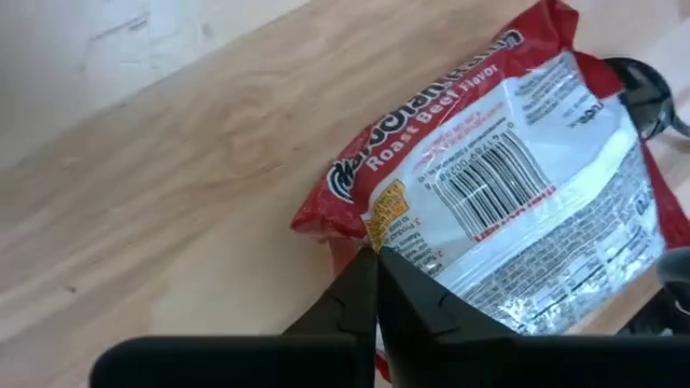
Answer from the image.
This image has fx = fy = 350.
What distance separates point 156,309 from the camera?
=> Point 156,309 sits 115 mm from the camera.
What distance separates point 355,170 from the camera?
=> Point 355,170 sits 111 mm from the camera.
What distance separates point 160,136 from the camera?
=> Point 160,136 sits 107 mm from the camera.
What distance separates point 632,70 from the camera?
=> Point 632,70 sits 164 mm from the camera.
